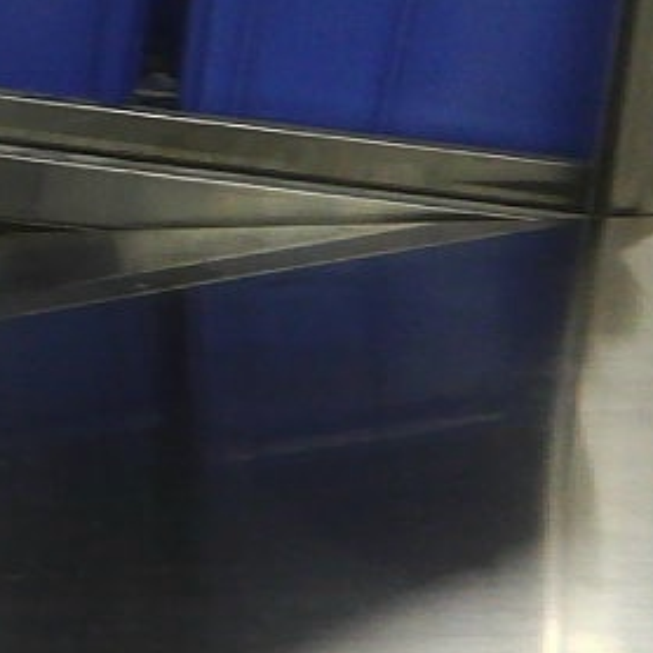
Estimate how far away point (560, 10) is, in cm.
75.0
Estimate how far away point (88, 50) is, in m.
0.841
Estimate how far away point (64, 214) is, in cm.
71.8
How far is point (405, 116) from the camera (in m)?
0.773
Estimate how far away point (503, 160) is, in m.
0.762
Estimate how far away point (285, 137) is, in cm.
74.5
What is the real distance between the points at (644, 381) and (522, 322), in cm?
9.6
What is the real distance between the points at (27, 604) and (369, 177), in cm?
49.4
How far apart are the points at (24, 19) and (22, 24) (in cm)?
0.4
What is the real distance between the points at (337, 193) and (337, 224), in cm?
2.5
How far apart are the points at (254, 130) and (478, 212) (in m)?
0.154
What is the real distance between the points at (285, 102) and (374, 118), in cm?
6.1
